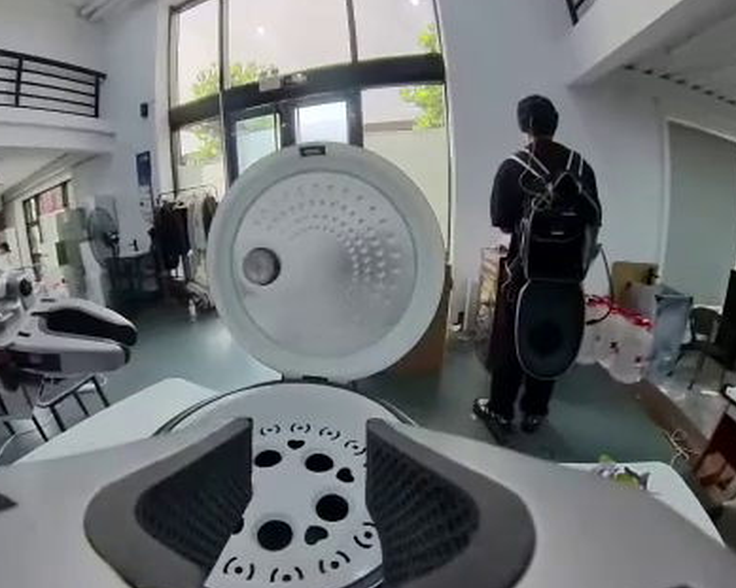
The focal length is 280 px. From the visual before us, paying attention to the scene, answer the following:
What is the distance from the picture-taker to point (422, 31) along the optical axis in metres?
2.355

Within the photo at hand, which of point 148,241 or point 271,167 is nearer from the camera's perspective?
point 271,167

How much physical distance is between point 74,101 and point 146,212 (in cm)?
212.5

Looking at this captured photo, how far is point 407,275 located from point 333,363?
13.0 centimetres

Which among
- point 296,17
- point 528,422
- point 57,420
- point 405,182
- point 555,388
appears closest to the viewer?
point 405,182

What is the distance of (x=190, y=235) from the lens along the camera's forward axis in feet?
9.012

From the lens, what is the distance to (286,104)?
275.0 cm

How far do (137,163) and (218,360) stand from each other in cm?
311.1

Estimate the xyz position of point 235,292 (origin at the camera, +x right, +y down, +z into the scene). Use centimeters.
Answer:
(-15.6, -0.2, 31.4)

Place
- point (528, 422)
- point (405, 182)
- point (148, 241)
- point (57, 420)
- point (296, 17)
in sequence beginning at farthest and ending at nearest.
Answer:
point (148, 241)
point (296, 17)
point (528, 422)
point (57, 420)
point (405, 182)

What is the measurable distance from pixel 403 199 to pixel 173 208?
3523mm

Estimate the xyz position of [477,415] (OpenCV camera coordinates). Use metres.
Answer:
(0.674, 0.720, 1.658)

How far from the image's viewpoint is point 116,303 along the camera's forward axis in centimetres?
293.1

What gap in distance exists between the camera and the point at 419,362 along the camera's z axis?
2.079 m

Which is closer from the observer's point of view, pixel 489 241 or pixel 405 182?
pixel 405 182

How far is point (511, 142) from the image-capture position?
2.366 m

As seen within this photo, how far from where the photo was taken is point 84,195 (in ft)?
10.184

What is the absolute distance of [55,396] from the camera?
2.775 ft

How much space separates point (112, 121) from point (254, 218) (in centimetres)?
489.3

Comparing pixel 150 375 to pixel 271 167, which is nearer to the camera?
pixel 271 167

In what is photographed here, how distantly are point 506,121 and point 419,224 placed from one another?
280.7 centimetres

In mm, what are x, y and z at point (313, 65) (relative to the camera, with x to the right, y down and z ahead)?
(-501, -2527, 2583)

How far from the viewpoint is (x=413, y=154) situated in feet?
9.189
